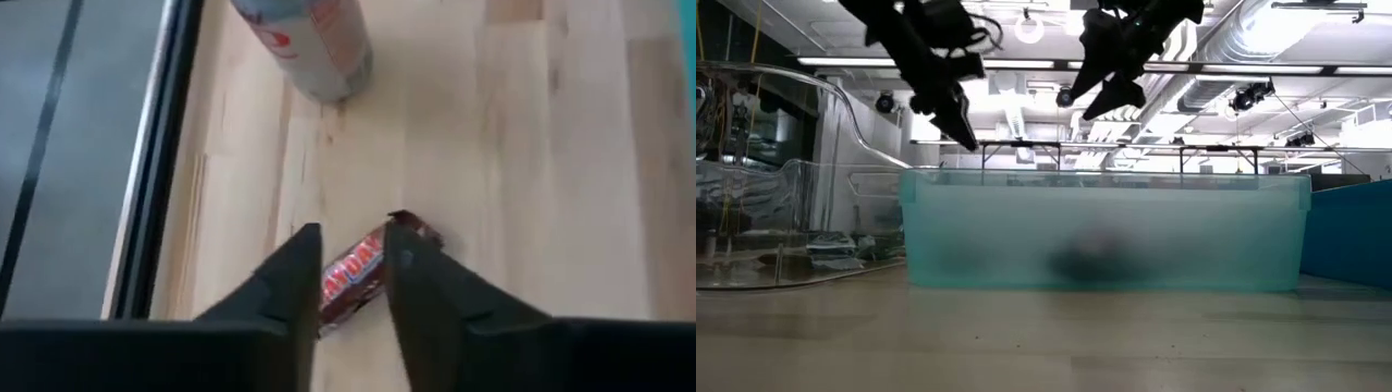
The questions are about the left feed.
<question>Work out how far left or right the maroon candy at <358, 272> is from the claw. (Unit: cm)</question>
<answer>right by 1.2</answer>
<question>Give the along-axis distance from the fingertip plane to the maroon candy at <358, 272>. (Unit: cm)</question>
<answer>11.0</answer>
